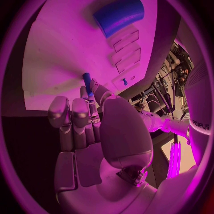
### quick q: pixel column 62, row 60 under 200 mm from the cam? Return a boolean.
True

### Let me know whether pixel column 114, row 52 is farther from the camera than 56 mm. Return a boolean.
True

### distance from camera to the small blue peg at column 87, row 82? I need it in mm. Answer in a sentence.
The camera sees the small blue peg at column 87, row 82 at a depth of 123 mm.

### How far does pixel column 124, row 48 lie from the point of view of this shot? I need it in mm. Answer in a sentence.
Relative to the camera, pixel column 124, row 48 sits at a depth of 98 mm.

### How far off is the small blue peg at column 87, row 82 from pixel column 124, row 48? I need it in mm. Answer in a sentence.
The Euclidean distance from pixel column 124, row 48 to the small blue peg at column 87, row 82 measures 97 mm.

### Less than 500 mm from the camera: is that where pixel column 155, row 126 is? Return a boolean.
True

